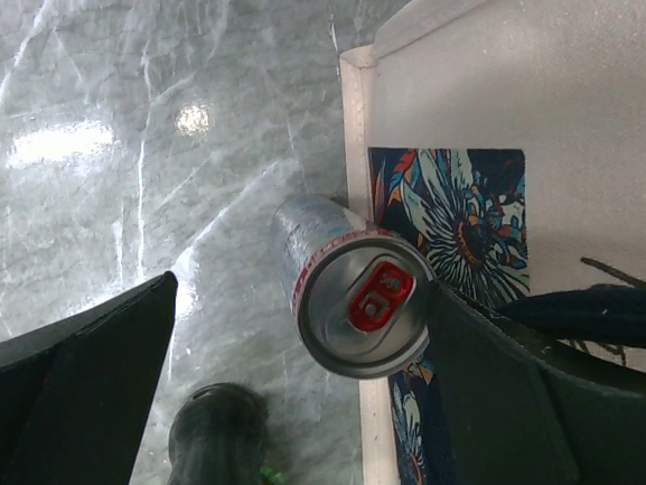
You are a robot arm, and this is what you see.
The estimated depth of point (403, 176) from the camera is 20 cm.
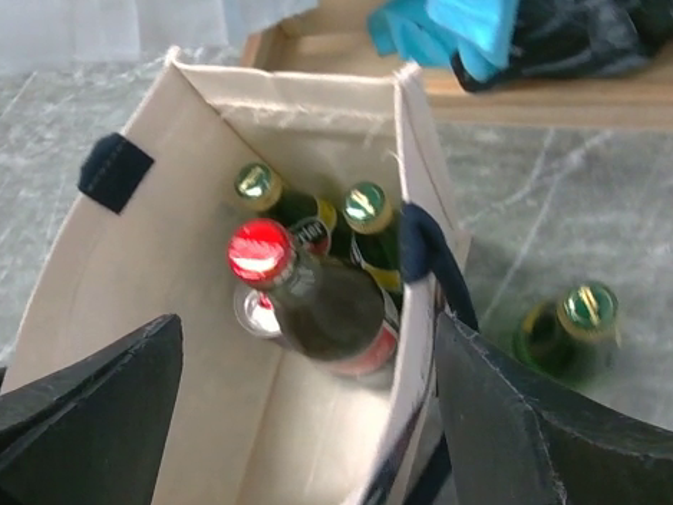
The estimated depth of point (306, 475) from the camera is 47 cm.
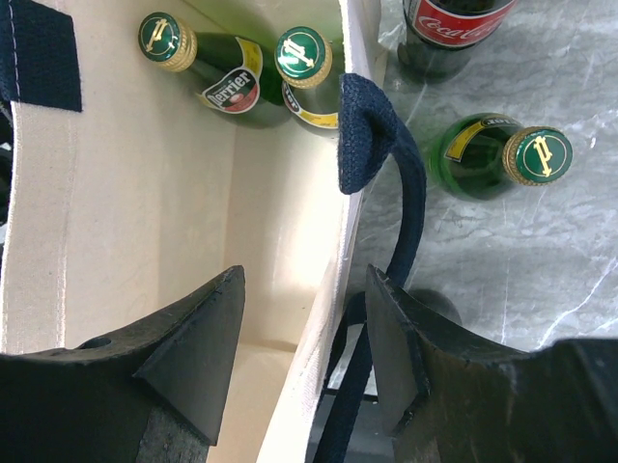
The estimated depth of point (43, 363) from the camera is 4 cm.
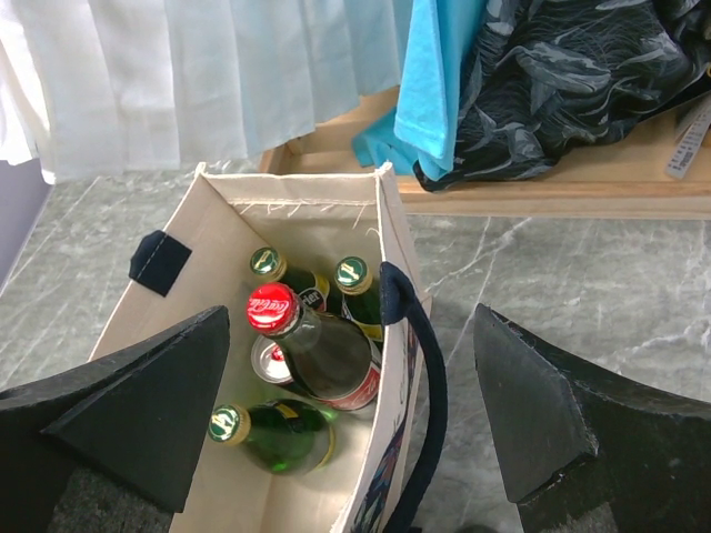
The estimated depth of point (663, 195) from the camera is 45 cm.
